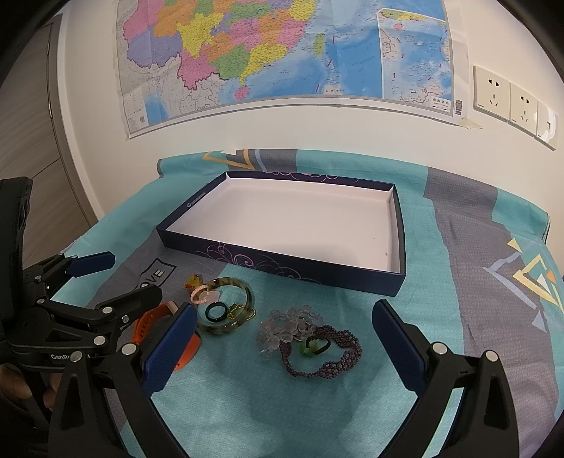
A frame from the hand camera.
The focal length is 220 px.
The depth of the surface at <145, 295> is 12cm.
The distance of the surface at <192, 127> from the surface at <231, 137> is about 12cm.
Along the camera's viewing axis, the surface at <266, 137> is 41cm out.
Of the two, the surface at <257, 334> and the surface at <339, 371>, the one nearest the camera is the surface at <339, 371>.
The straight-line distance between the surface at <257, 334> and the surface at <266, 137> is 39cm.
